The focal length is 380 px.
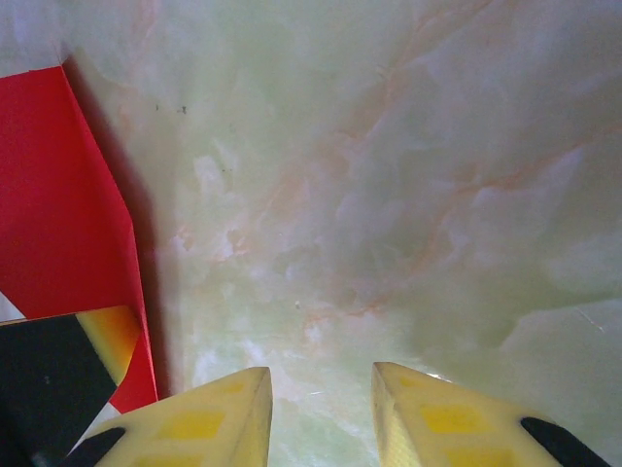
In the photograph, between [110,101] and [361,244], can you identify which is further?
[110,101]

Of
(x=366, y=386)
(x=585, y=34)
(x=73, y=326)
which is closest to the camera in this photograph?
(x=585, y=34)

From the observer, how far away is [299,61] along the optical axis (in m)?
0.102

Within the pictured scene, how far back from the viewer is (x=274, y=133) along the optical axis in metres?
0.112

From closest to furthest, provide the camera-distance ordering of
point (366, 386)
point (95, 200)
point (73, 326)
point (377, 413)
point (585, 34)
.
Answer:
point (585, 34)
point (377, 413)
point (366, 386)
point (73, 326)
point (95, 200)

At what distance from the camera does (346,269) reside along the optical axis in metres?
0.107

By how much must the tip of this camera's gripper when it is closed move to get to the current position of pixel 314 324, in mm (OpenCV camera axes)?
(-2, -8, 27)

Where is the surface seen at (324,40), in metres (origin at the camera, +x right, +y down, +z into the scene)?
(0.003, -0.049, 0.096)

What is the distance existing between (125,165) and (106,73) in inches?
1.55

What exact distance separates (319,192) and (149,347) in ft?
0.433

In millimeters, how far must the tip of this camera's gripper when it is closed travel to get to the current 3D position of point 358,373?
24

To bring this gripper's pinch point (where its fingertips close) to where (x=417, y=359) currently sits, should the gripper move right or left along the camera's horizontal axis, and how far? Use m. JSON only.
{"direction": "right", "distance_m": 0.026}

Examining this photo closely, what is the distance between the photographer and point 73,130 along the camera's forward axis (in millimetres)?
180

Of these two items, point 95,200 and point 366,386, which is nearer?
point 366,386

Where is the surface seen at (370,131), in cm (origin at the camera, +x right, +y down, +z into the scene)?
(1.4, -2.5, 9.4)

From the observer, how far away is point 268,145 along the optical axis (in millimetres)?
115

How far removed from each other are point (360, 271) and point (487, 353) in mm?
37

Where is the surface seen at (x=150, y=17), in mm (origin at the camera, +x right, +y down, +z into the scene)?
(-59, -78, 135)

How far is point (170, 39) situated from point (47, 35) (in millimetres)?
103

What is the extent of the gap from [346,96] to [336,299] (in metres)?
0.056

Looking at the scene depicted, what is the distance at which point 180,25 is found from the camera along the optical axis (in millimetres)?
127

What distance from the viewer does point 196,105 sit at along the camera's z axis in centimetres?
13.0

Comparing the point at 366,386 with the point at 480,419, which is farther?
the point at 366,386

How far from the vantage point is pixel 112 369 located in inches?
6.14

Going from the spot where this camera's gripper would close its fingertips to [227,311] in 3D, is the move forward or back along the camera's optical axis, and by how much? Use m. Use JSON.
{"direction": "forward", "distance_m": 0.052}

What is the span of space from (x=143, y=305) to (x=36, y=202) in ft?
0.232

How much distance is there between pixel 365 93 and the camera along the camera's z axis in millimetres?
92
